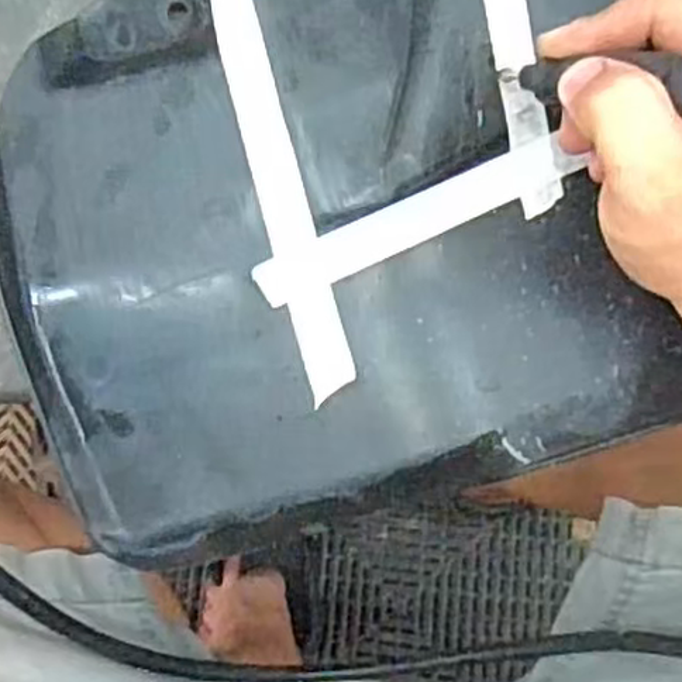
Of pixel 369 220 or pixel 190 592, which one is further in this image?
pixel 190 592

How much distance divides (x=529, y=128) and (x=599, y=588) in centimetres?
27.0

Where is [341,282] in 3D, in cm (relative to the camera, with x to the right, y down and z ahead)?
(0.0, -2.4, 37.9)

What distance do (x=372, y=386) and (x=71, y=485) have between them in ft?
0.407

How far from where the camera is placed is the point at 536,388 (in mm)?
384

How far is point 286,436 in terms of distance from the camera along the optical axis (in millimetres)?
371

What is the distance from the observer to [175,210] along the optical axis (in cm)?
37.0

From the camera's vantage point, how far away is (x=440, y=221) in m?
0.386

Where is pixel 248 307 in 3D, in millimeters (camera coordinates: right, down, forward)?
(-37, -14, 371)

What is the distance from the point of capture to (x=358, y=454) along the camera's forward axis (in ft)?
1.233

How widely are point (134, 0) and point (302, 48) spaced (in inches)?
3.31

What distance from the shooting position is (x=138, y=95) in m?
0.373

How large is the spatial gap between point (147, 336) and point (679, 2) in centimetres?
22.6

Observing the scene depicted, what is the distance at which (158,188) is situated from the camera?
1.212 ft

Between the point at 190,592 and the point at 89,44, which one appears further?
the point at 190,592

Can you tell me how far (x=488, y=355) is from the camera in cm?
38.4

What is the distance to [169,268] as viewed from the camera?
1.207 ft

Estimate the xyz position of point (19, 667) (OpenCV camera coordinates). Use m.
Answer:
(-0.150, 0.151, 0.434)

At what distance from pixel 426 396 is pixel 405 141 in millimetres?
104
